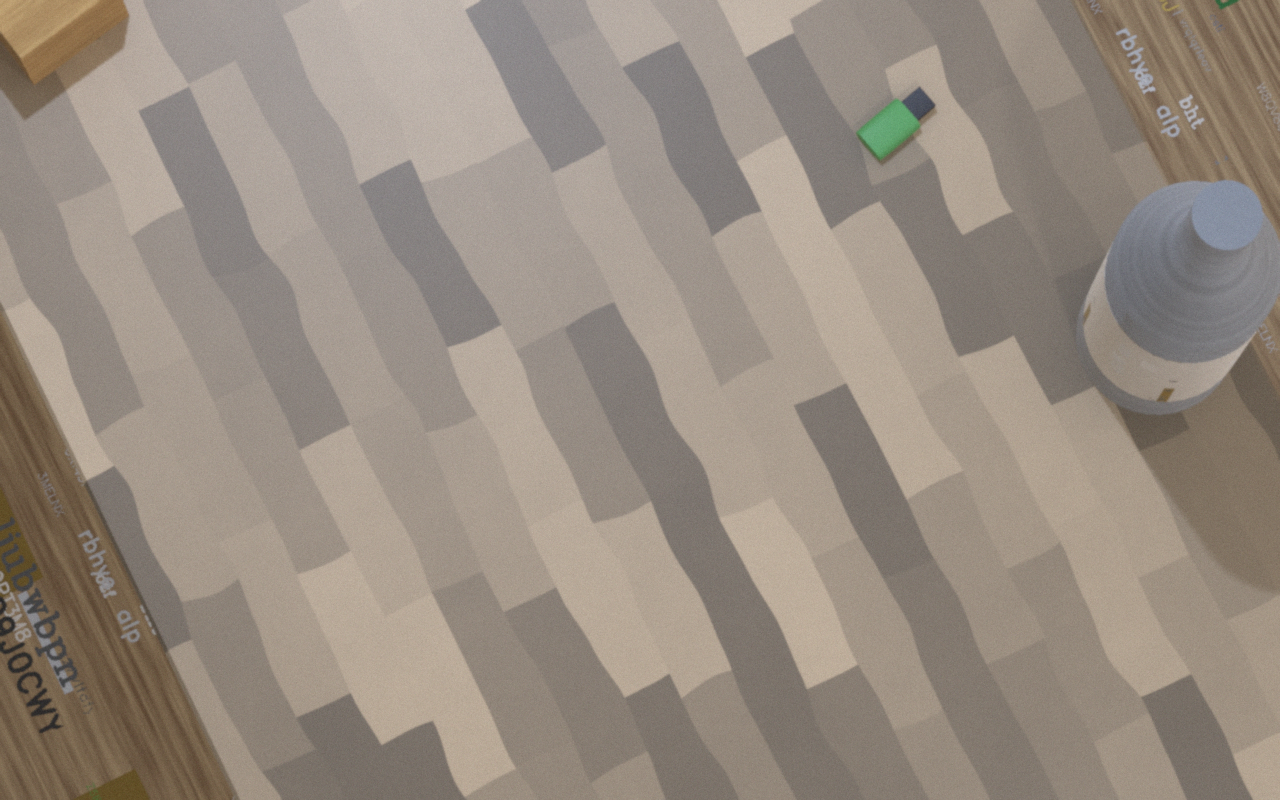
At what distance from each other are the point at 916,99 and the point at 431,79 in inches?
9.19

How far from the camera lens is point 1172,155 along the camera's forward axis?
3399 millimetres

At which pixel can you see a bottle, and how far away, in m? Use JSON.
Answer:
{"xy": [1179, 296], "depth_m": 2.266}

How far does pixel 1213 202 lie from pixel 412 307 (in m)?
0.461

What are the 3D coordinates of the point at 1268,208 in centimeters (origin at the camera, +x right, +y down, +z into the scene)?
(41.0, -12.5, 339.4)

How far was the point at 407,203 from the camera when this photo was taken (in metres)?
2.496

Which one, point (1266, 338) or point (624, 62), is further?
point (1266, 338)

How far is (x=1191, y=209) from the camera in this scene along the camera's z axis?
2.193 meters

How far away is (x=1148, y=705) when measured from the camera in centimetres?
245.9

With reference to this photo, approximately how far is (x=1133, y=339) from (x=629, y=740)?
1.047 feet

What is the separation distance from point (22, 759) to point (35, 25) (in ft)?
3.213

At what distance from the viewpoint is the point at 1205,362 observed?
2.334m

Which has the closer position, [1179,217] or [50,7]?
[1179,217]

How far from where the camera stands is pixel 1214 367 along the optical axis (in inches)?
92.90

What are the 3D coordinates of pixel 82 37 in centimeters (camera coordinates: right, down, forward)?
(-26.6, -17.3, 248.8)

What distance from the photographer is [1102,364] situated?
242.9 centimetres

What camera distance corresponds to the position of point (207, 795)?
3.332 meters

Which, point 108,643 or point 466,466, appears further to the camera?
point 108,643
